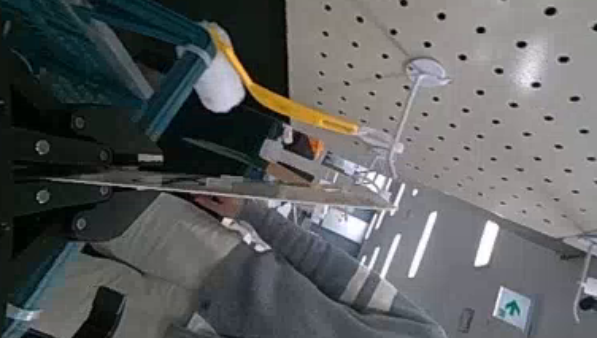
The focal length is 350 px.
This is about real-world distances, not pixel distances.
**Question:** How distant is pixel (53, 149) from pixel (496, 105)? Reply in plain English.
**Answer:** Looks like 0.316 m.

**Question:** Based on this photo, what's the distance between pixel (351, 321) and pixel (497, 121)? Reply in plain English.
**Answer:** Somewhere around 0.552 m.

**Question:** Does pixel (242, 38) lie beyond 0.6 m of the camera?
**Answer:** no

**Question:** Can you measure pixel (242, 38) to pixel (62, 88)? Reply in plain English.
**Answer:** Straight line: 0.201 m.

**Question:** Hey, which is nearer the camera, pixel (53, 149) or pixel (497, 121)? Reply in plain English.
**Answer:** Pixel (53, 149) is closer.

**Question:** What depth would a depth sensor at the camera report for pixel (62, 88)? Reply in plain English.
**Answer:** Depth: 0.371 m.

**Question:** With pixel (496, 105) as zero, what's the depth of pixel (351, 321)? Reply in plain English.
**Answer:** Roughly 0.423 m.

